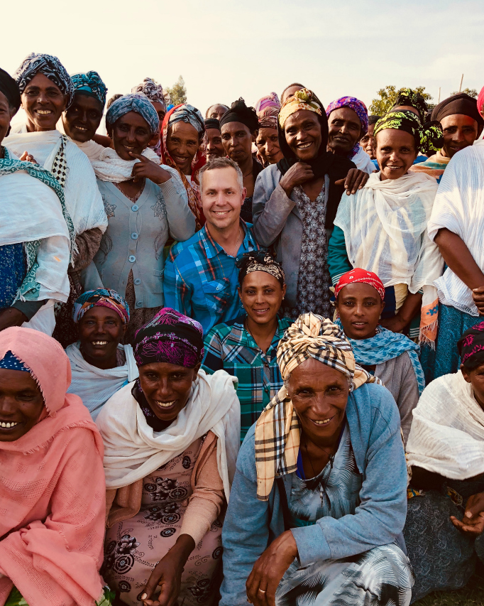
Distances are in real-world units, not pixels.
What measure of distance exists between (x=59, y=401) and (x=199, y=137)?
2718mm

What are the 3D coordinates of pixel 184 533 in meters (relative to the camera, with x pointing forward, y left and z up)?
(2.83, 0.28, -1.11)

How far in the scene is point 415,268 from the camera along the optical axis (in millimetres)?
4091

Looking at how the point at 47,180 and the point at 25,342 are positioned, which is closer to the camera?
the point at 25,342

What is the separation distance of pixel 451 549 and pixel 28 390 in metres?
2.29

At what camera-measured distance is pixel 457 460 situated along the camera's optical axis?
10.1 feet

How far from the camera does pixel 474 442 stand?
311 centimetres

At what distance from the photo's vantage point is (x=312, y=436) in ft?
8.60

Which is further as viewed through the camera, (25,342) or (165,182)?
(165,182)

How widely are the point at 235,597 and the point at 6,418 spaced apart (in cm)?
126

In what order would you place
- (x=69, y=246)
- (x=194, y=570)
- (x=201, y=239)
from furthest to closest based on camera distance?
(x=201, y=239)
(x=69, y=246)
(x=194, y=570)

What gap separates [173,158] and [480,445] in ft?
10.1

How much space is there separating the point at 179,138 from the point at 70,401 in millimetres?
2505

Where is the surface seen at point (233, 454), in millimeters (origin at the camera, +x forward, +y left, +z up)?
(3136, 44, -806)

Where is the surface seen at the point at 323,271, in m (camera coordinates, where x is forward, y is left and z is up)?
(4.32, -0.60, 0.23)

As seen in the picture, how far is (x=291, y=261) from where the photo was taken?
435cm

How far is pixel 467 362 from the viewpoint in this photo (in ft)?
10.7

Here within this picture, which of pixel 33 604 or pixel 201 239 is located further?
pixel 201 239

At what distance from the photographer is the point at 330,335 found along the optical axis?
2585 millimetres

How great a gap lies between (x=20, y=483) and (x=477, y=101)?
3.55 metres

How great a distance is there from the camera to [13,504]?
8.44 feet

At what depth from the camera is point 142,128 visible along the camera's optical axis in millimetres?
4176

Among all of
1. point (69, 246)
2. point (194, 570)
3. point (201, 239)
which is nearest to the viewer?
point (194, 570)
